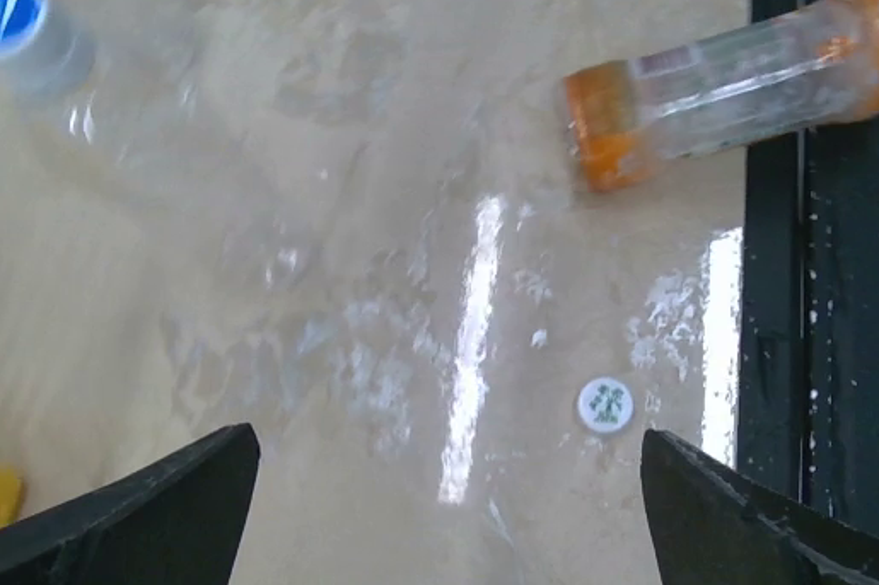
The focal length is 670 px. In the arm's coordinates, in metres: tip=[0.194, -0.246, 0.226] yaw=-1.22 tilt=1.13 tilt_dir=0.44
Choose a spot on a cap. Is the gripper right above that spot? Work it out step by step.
Cap: pixel (14, 29)
Spot straight below the gripper: (534, 489)
Gap right in the image ≈ -0.140 m
Gap up in the image ≈ 0.131 m
Image right, in the arm's axes = (cos(yaw), sin(yaw)) = (cos(-1.22), sin(-1.22)) = (0.344, -0.939)
Image up, in the arm's axes = (-sin(yaw), cos(yaw)) = (0.939, 0.344)
Move = gap right × image right + gap up × image up = -0.140 × (0.344, -0.939) + 0.131 × (0.939, 0.344) = (0.075, 0.177) m
Goal = tip + move = (0.194, -0.246) + (0.075, 0.177) = (0.269, -0.069) m
Distance to move = √(0.075² + 0.177²) = 0.192 m
Lined up (within 0.02 m)? 0.192 ≥ 0.02, so no
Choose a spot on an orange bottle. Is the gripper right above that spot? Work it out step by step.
Orange bottle: pixel (859, 52)
Spot straight below the gripper: (534, 489)
Gap right in the image ≈ 0.163 m
Gap up in the image ≈ 0.193 m
Image right, in the arm's axes = (cos(yaw), sin(yaw)) = (cos(-1.22), sin(-1.22)) = (0.344, -0.939)
Image up, in the arm's axes = (-sin(yaw), cos(yaw)) = (0.939, 0.344)
Move = gap right × image right + gap up × image up = 0.163 × (0.344, -0.939) + 0.193 × (0.939, 0.344) = (0.237, -0.087) m
Goal = tip + move = (0.194, -0.246) + (0.237, -0.087) = (0.431, -0.333) m
Distance to move = √(0.237² + (-0.087)²) = 0.252 m
Lined up (within 0.02 m)? 0.252 ≥ 0.02, so no
